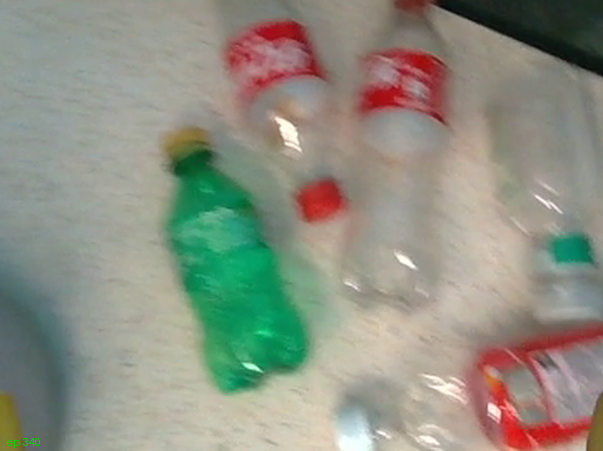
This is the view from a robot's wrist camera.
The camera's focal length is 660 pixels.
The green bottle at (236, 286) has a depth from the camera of 0.367 m.
